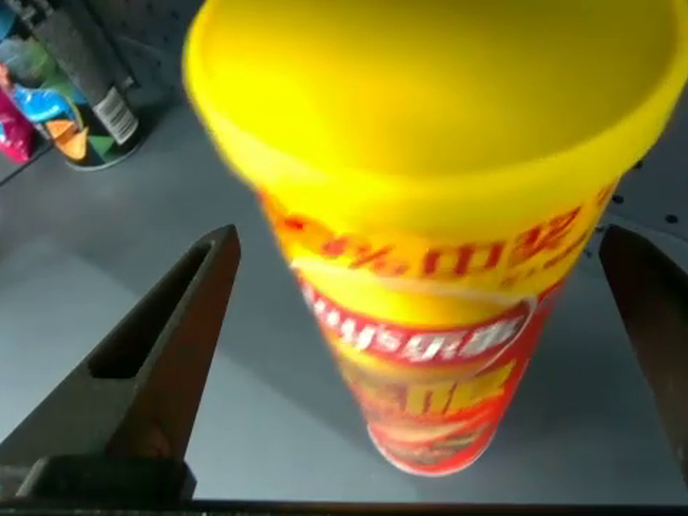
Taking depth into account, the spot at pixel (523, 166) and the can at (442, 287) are 2.4 cm apart.
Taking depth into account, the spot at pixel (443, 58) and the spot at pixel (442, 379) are 6.8 cm apart.
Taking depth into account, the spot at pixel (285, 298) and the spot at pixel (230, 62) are 23.2 cm apart.
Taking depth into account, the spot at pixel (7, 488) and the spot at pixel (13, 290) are 30.3 cm apart.
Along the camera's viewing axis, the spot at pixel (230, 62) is 6.4 cm out.
